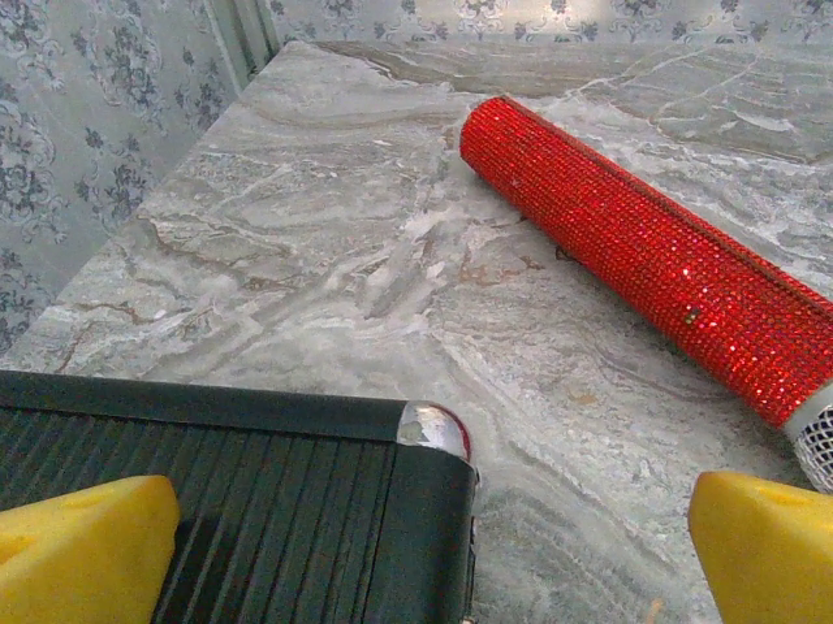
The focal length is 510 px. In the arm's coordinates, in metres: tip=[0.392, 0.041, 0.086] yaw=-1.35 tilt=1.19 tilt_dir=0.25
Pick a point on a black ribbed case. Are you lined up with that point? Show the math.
Black ribbed case: at (249, 499)
Where the gripper would land if lowered straight down: (431, 512)
Offset right in the image ≈ -0.036 m
Offset up in the image ≈ 0.003 m
Image right, in the arm's axes = (cos(yaw), sin(yaw)) = (cos(-1.35), sin(-1.35)) = (0.219, -0.976)
Image up, in the arm's axes = (-sin(yaw), cos(yaw)) = (0.976, 0.219)
Move = offset right × image right + offset up × image up = -0.036 × (0.219, -0.976) + 0.003 × (0.976, 0.219) = (-0.005, 0.036) m
Target = tip + move = (0.392, 0.041) + (-0.005, 0.036) = (0.387, 0.077) m
Distance to move = √((-0.005)² + 0.036²) = 0.036 m
Lined up (within 0.02 m)? 0.036 ≥ 0.02, so no
